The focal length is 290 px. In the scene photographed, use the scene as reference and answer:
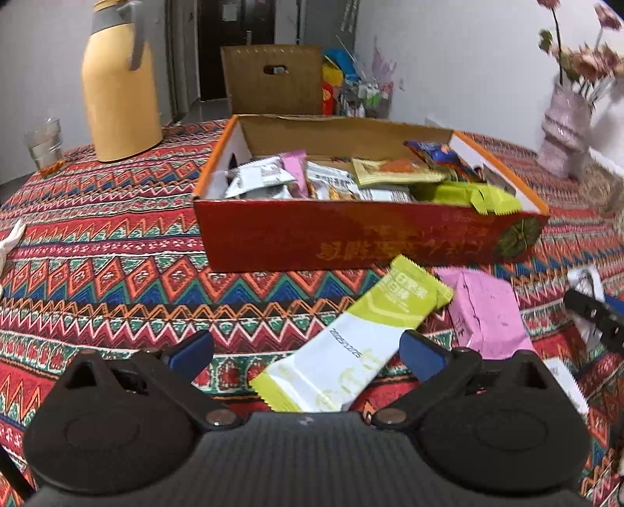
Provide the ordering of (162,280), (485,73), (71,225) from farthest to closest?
(485,73) > (71,225) > (162,280)

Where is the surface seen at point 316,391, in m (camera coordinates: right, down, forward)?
(0.005, 0.071, 0.146)

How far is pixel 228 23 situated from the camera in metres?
3.191

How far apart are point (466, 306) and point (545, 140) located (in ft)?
2.320

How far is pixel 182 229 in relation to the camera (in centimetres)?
27.2

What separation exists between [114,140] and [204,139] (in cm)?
16.9

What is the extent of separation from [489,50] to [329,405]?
133.6 cm

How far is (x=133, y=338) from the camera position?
17.8 cm

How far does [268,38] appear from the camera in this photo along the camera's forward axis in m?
3.475

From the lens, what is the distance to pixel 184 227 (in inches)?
10.82

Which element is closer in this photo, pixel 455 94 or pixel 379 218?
pixel 379 218

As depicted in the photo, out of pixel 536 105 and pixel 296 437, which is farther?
pixel 536 105

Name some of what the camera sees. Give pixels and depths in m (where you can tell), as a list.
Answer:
- red cardboard box [351,238]: 0.215 m
- pink packet [488,312]: 0.186 m
- glass [43,142]
- yellow thermos jug [119,86]: 0.337 m
- green-and-white snack packet [359,343]: 0.168 m

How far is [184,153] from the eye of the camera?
1.373 ft

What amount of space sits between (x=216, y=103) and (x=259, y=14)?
1.605 metres

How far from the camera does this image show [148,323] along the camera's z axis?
7.46 inches

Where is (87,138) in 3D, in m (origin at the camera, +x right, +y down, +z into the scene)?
(-2.178, -1.206, 2.084)

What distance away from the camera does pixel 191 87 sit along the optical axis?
3415 mm
